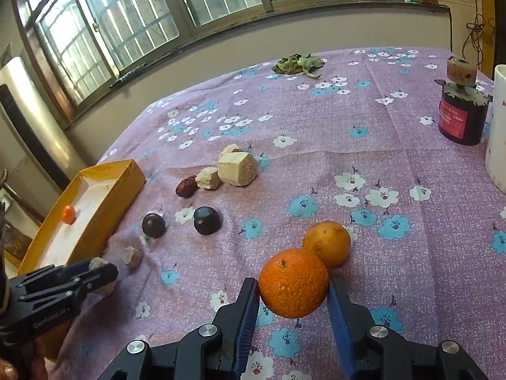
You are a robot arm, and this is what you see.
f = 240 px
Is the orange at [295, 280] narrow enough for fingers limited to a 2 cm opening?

No.

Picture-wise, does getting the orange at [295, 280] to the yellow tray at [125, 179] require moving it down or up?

Up.

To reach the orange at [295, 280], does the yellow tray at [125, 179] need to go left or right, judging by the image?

Right.

